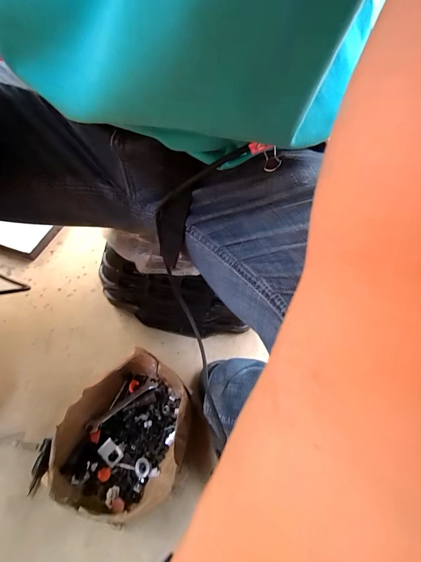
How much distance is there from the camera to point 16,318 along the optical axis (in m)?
0.574

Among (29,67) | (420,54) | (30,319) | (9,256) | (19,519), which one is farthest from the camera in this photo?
(9,256)

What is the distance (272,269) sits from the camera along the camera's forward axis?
19.5cm

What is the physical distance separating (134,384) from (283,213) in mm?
420

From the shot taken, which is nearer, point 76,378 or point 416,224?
point 416,224

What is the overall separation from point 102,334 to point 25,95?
1.336ft

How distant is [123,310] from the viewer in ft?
1.948

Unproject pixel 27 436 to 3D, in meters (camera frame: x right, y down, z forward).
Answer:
(-0.287, 0.245, 0.450)

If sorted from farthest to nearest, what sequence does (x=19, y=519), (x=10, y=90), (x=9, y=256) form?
(x=9, y=256), (x=19, y=519), (x=10, y=90)

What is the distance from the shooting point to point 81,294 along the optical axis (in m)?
0.609

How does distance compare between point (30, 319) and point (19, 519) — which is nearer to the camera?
point (19, 519)

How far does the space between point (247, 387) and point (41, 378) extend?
385 mm

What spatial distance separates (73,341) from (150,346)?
5.78 inches

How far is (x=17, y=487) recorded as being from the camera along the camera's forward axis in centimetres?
42.7

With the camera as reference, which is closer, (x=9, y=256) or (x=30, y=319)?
(x=30, y=319)

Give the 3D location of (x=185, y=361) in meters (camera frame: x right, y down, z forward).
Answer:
(-0.048, 0.154, 0.544)

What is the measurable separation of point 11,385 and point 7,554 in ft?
0.757

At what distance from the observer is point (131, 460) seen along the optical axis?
1.474 feet

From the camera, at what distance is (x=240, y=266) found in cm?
22.5

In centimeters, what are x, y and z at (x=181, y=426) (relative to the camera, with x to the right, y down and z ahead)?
(-4.2, 21.0, 41.4)

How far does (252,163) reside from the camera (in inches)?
9.14

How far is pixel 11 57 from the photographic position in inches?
7.39

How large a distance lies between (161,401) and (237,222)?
1.278ft
